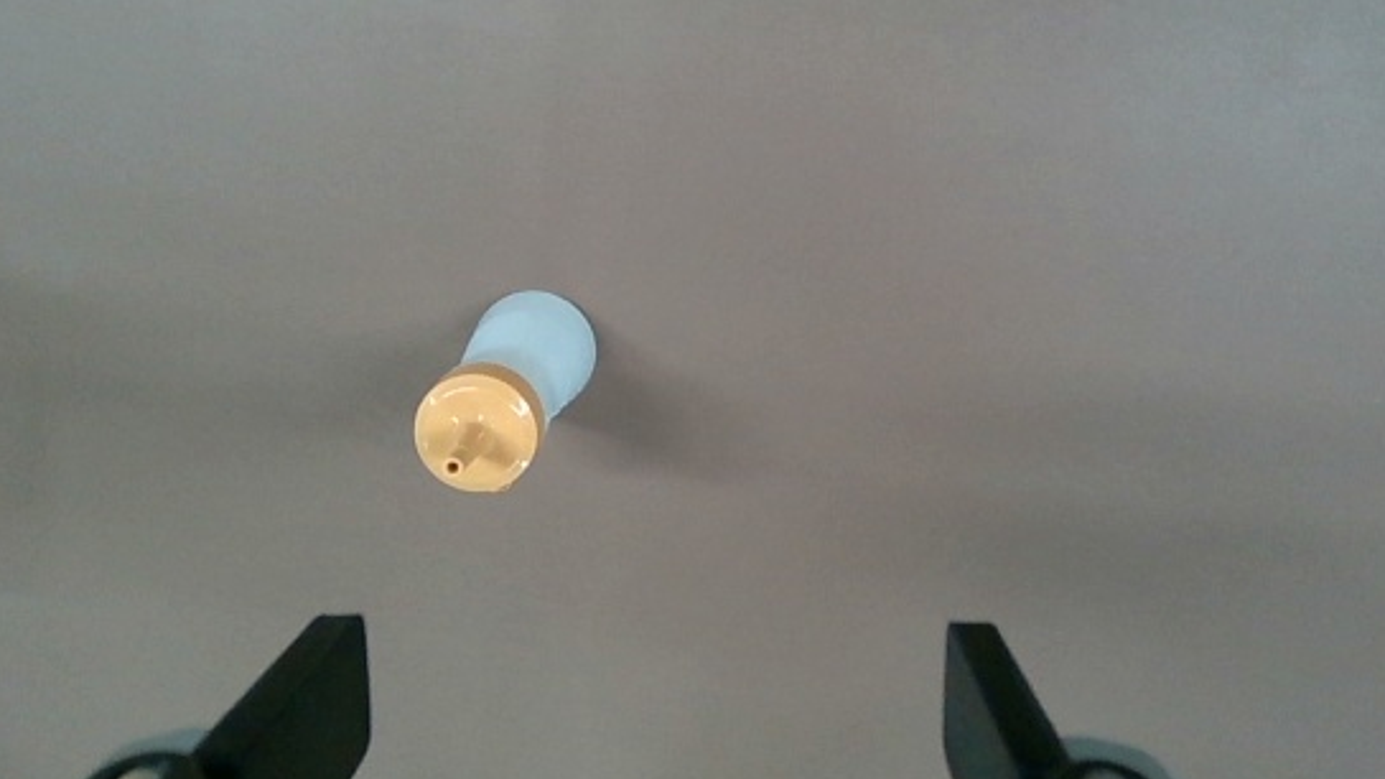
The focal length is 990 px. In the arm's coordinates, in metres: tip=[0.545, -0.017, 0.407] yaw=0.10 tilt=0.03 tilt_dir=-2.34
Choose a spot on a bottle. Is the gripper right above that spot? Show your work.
Bottle: pixel (507, 398)
Where the gripper would land: (722, 290)
Offset right in the image: about -0.087 m
Offset up in the image: about -0.023 m
Image right, in the arm's axes = (cos(yaw), sin(yaw)) = (cos(0.10), sin(0.10)) = (0.995, 0.100)
Image up, in the arm's axes = (-sin(yaw), cos(yaw)) = (-0.100, 0.995)
Move = offset right * image right + offset up * image up = -0.087 * (0.995, 0.100) + (-0.023) * (-0.100, 0.995) = (-0.084, -0.032) m
Target = tip + move = (0.545, -0.017) + (-0.084, -0.032) = (0.461, -0.049) m
Distance to move = sqrt((-0.084)^2 + (-0.032)^2) = 0.090 m
Lined up (within 0.02 m)? 0.090 >= 0.02, so no
